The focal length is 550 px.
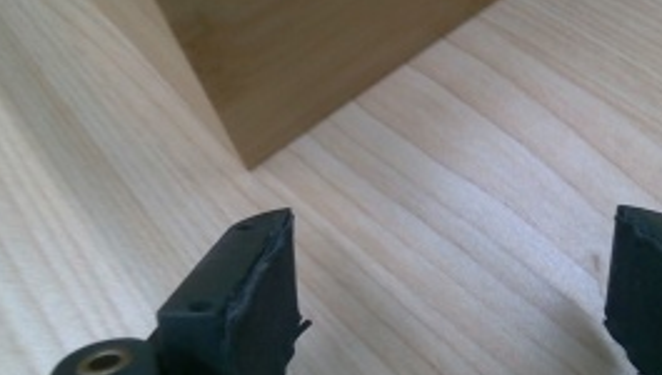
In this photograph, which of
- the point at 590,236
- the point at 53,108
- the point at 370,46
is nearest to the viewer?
the point at 590,236

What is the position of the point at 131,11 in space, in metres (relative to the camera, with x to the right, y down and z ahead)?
(-0.042, -0.038, 0.125)

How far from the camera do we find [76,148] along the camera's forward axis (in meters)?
0.15

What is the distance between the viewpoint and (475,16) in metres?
0.15

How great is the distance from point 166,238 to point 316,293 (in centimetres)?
3.9

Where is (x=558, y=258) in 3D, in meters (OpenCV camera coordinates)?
(0.050, 0.016, 0.113)

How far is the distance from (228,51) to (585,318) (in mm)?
90

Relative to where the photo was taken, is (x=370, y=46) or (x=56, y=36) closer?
(x=370, y=46)

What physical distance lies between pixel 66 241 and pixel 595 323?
0.12 meters

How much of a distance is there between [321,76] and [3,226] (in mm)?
84

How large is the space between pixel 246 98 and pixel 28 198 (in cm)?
6.4

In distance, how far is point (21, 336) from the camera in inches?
4.94

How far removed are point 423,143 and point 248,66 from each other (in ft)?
0.15

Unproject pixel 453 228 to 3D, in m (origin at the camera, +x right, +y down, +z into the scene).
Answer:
(0.028, 0.009, 0.121)

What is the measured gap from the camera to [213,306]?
0.07 meters

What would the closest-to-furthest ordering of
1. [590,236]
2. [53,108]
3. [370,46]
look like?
[590,236] → [370,46] → [53,108]

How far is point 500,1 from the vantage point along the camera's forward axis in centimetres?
15.6

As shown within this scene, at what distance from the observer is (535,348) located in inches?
4.09

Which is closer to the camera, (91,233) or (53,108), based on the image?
(91,233)

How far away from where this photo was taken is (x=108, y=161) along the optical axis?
5.80 inches

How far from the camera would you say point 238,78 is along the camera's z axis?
11.6cm

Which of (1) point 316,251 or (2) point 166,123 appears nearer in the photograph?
(1) point 316,251

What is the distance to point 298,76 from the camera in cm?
12.7
